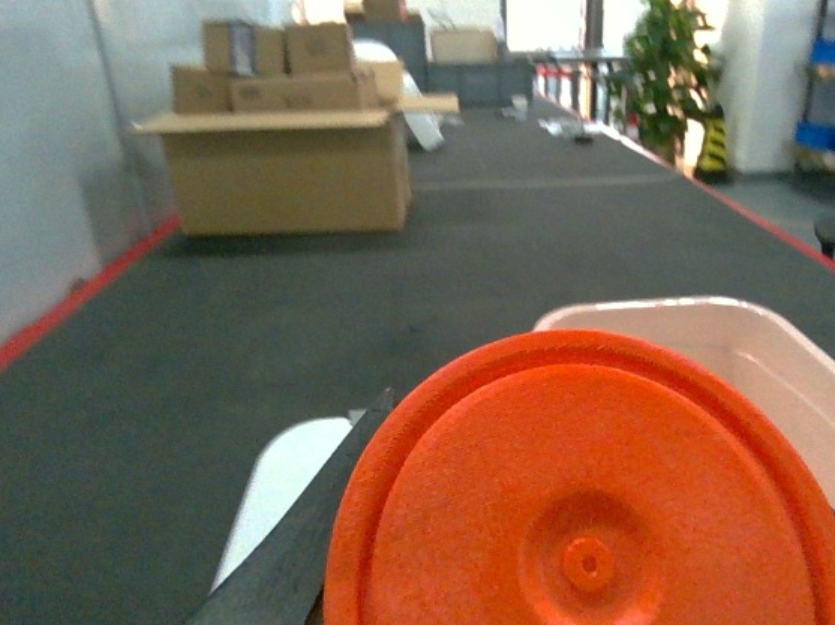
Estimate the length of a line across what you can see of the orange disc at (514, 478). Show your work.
True size ≈ 5.0 cm
Edges: (351, 478), (813, 478)
Apparent size = 813 − 351 = 462 px
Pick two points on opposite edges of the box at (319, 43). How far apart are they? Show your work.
True size ≈ 8.8 cm
Edges: (318, 24), (321, 72)
Apparent size = √((321 − 318)² + (72 − 24)²) = 48 px
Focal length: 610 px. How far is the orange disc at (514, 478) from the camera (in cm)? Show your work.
Depth = focal length × true size / apparent size = 610 × 5.0 / 462 = 6.6 cm
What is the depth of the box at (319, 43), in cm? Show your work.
Depth = focal length × true size / apparent size = 610 × 8.8 / 48 = 111.8 cm
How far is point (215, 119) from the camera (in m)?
1.16
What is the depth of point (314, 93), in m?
1.20
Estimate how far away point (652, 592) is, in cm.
6.3
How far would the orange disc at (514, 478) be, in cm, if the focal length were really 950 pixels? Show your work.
Depth = focal length × true size / apparent size = 950 × 5.0 / 462 = 10.3 cm
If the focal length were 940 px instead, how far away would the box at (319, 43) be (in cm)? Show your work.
Depth = focal length × true size / apparent size = 940 × 8.8 / 48 = 172.3 cm
